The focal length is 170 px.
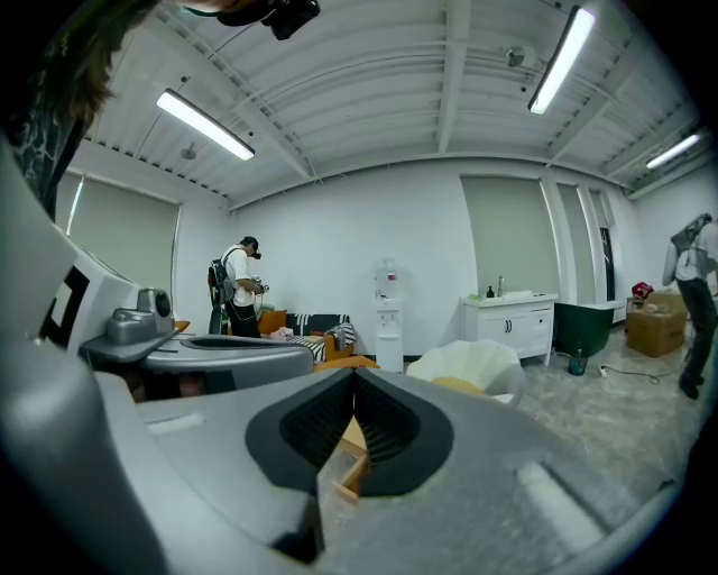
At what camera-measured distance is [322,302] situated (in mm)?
2318

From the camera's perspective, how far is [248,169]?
2041 mm

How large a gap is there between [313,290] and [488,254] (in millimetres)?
2395

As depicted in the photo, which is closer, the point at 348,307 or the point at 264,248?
the point at 348,307

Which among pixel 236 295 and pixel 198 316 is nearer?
pixel 236 295

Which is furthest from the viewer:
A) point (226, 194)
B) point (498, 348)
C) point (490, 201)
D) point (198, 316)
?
point (226, 194)

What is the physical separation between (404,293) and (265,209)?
2710 millimetres

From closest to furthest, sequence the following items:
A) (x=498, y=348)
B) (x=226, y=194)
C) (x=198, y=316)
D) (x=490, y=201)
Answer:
(x=498, y=348), (x=490, y=201), (x=198, y=316), (x=226, y=194)

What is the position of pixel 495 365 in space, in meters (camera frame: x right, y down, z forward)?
(1.006, 0.587, 0.944)

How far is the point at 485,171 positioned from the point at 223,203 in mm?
4417

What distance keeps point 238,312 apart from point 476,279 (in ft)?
8.515

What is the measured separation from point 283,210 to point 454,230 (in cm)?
257.5

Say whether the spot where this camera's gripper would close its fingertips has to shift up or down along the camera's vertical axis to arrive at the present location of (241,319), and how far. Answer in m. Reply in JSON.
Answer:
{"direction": "down", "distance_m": 0.281}

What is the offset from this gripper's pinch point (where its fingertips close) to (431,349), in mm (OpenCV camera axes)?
(706, 553, 1316)

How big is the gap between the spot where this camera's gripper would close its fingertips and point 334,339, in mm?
1572

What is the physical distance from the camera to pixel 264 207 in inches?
105.64

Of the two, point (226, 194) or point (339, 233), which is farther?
point (226, 194)

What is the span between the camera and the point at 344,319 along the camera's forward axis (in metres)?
2.165

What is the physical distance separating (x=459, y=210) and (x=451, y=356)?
68.10 inches

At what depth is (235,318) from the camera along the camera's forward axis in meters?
1.399

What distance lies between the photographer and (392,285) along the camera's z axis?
1828 mm

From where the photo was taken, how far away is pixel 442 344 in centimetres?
187.5

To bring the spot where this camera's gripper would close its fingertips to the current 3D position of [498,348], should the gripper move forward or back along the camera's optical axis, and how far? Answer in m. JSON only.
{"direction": "forward", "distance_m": 0.914}

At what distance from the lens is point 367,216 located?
2.168m

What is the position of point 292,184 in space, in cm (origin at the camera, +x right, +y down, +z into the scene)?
(-98.8, -155.8, 236.0)

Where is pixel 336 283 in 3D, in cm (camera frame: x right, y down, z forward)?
(-25.8, -0.3, 226.7)

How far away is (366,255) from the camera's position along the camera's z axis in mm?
2161
